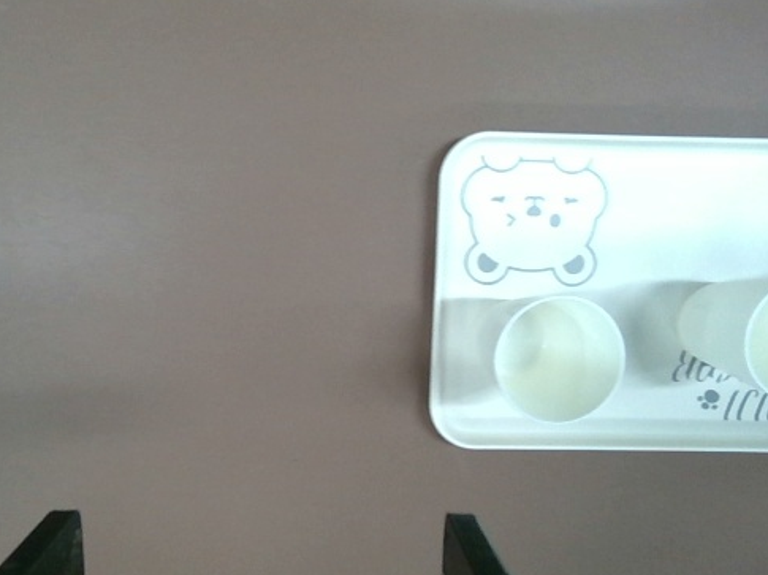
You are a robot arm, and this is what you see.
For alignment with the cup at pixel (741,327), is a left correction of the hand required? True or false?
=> False
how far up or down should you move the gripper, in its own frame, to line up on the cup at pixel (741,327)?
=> Up: 3.7 centimeters
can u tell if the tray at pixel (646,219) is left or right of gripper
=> Right
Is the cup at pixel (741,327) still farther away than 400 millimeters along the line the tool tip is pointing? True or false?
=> False
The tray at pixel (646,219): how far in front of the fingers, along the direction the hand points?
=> About 27.6 centimeters
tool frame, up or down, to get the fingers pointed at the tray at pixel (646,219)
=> Up
